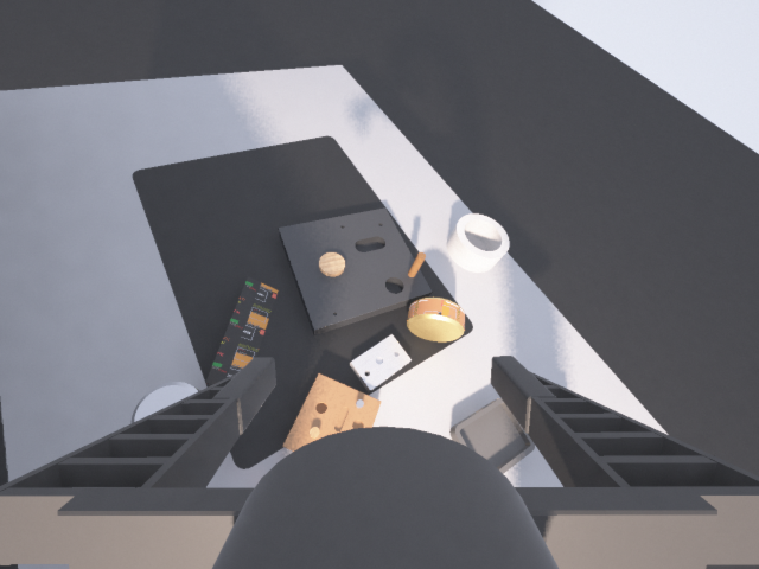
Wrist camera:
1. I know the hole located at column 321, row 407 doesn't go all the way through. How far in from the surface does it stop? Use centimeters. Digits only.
0.9
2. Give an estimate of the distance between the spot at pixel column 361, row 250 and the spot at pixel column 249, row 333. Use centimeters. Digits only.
22.9
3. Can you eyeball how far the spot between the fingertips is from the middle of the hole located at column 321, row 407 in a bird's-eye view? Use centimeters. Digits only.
2.9
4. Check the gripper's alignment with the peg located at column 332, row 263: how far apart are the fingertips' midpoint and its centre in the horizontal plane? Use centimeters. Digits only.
24.1
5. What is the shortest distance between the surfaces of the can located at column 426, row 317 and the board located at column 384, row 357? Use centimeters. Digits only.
2.6
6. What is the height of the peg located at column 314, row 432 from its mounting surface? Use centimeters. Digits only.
0.7
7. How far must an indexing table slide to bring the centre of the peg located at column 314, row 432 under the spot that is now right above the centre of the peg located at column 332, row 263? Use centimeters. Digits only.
24.5
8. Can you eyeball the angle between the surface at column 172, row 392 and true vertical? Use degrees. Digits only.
90
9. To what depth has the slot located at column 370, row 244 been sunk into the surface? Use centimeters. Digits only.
1.5
